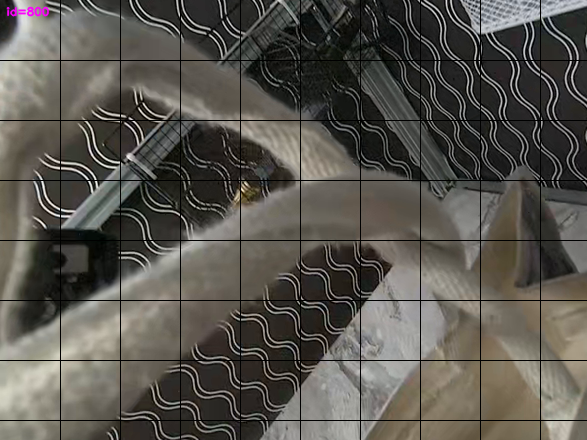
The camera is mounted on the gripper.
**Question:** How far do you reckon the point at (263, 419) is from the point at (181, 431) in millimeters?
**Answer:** 132mm

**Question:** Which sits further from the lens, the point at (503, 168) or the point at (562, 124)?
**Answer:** the point at (503, 168)

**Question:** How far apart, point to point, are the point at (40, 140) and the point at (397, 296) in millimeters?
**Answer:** 664mm

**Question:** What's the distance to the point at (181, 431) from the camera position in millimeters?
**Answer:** 720mm

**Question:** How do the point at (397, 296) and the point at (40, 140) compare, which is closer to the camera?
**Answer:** the point at (40, 140)

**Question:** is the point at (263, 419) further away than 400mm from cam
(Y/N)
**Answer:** Y

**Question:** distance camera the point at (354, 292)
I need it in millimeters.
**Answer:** 805mm

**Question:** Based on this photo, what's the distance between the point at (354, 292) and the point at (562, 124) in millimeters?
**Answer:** 432mm

